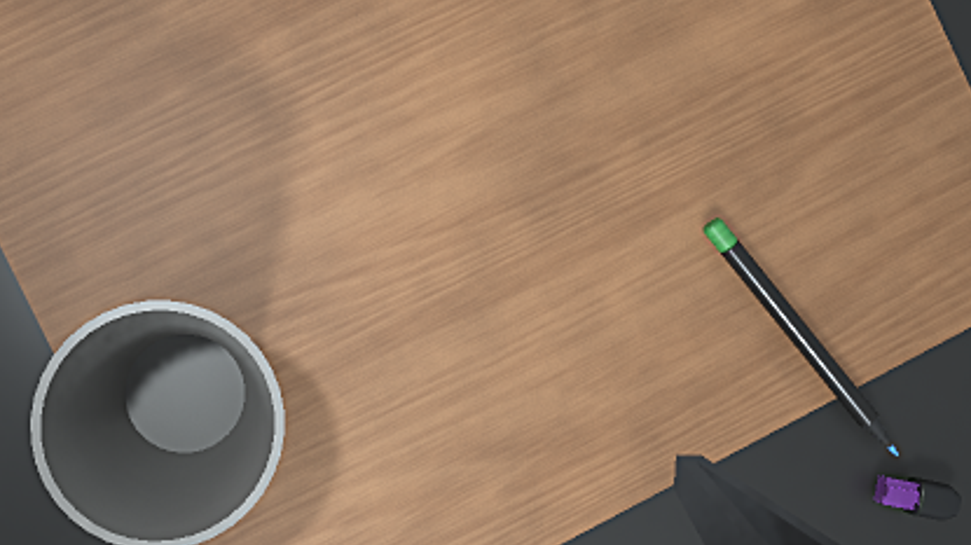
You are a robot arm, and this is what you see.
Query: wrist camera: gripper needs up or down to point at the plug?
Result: In the picture, down.
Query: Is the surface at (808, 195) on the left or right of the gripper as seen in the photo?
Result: Right!
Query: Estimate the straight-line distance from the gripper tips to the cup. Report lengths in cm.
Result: My estimate: 32.0 centimeters.
